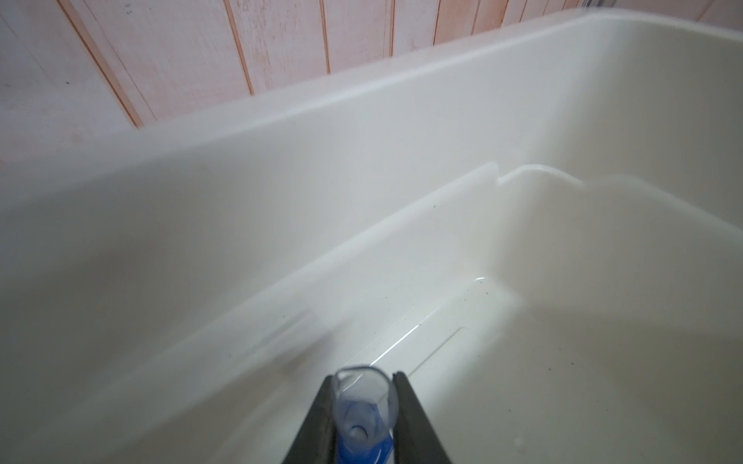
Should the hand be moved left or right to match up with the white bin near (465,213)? right
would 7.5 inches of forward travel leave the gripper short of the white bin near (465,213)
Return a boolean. false
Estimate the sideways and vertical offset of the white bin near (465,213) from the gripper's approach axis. 2.4 inches right, 1.3 inches up
